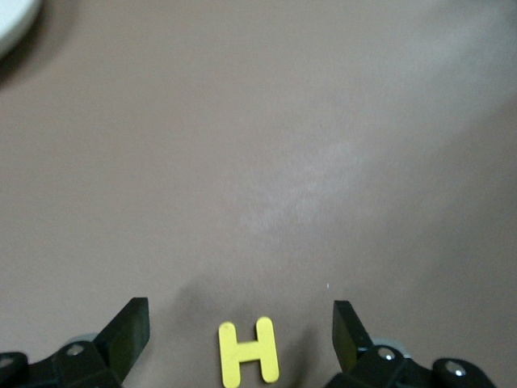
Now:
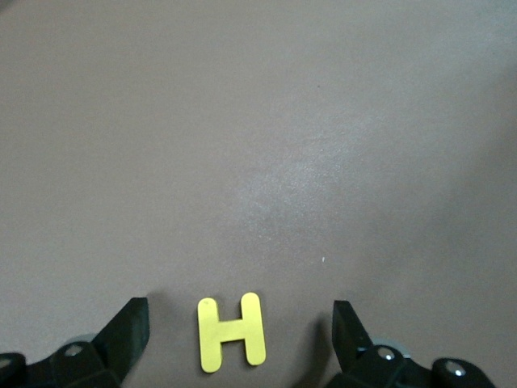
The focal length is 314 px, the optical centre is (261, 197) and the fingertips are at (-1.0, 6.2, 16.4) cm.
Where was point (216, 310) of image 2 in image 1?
[235, 333]
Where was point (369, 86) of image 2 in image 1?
[367, 125]
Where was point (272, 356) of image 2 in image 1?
[285, 375]
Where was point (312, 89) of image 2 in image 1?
[315, 129]
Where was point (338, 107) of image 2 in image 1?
[340, 145]
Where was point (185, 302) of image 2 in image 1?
[206, 324]
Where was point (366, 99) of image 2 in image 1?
[364, 137]
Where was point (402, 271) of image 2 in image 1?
[403, 280]
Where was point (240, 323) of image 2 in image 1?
[256, 344]
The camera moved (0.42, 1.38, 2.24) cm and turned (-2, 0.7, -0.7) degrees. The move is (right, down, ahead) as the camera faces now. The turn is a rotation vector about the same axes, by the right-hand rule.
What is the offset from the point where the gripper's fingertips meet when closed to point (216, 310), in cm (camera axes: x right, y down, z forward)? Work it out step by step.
In image 1: (235, 333)
Lens distortion: small
Without the rotation = (235, 333) rotated by (2, -0.7, 0.7) degrees = (230, 320)
Disparity in x = 230 - 216 = 14 px
Pixels from centre = 230 - 261 = -31 px
Depth = (focal length * move right - pixels from centre * move ahead) / disparity = (314 * 0.42 - (-31) * 2.24) / 14 = (131.88 - (-69.44)) / 14 = 201.32 / 14 = 14.4 cm
Right of the camera = (x - centre x) * depth / focal length = (216 - 261) * 14.4 / 314 = -2.1 cm
Down from the camera = (y - centre y) * depth / focal length = (310 - 197) * 14.4 / 314 = 5.2 cm
Offset = (right, down, depth) - fingertips = (-2.1, 5.2, 14.4) - (-1.0, 6.2, 16.4) = (-1.1, -1.0, -2.0) cm
Between the fingers? maybe
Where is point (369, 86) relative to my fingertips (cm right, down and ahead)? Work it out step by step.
In image 1: (367, 125)
Lens distortion: small
Without the rotation = (367, 125) rotated by (2, -0.7, 0.7) degrees = (365, 115)
Disparity in y = 115 - 86 = 29 px
Pixels from centre = 115 - 197 = -82 px
Depth = (focal length * move down - pixels from centre * move ahead) / disparity = (314 * 1.38 - (-82) * 2.24) / 29 = (433.32 - (-183.68)) / 29 = 617 / 29 = 21.3 cm
Right of the camera = (x - centre x) * depth / focal length = (369 - 261) * 21.3 / 314 = 7.3 cm
Down from the camera = (y - centre y) * depth / focal length = (86 - 197) * 21.3 / 314 = -7.5 cm
Offset = (right, down, depth) - fingertips = (7.3, -7.5, 21.3) - (-1.0, 6.2, 16.4) = (8.3, -13.7, 4.9) cm
Between the fingers? no
